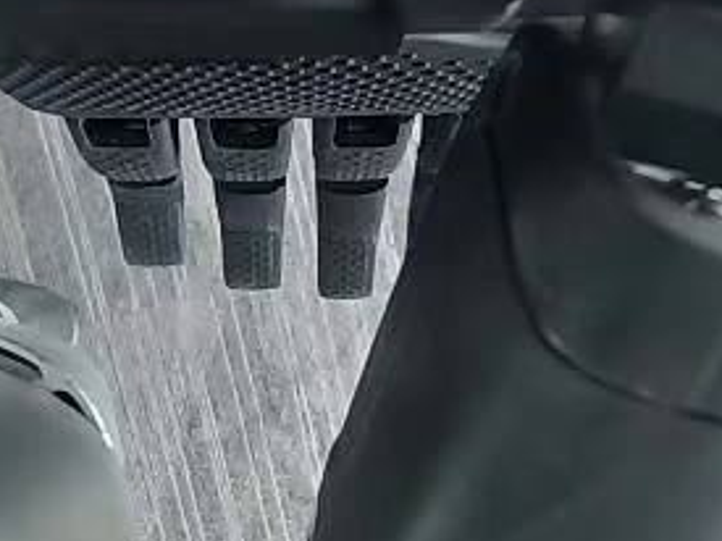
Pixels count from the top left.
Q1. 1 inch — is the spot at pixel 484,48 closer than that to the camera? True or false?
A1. false

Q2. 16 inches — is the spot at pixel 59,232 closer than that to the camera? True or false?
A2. false

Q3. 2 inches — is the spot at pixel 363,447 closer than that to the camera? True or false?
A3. false

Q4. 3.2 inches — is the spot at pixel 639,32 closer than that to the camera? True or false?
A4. true

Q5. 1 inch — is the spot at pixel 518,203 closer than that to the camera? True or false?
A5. false

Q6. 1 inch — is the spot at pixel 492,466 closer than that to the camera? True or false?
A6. false

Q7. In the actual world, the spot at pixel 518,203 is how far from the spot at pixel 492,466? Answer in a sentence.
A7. The real-world distance between the spot at pixel 518,203 and the spot at pixel 492,466 is approximately 0.8 inches.

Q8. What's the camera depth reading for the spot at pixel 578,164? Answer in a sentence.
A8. The spot at pixel 578,164 appears at a camera distance of 2.0 inches.

